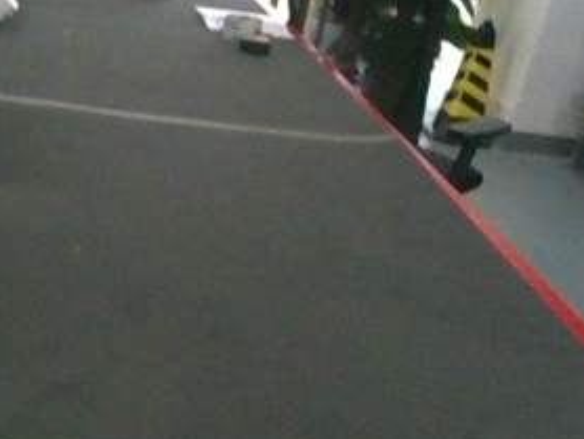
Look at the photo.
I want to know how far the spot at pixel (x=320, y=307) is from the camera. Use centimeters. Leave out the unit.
82.7

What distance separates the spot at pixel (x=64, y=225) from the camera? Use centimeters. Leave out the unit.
88.3

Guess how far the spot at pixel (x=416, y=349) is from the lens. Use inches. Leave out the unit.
31.0

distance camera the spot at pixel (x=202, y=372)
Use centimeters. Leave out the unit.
67.9

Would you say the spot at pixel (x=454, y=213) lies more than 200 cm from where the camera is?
No

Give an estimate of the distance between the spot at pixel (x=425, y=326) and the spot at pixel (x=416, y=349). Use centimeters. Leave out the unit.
4.9

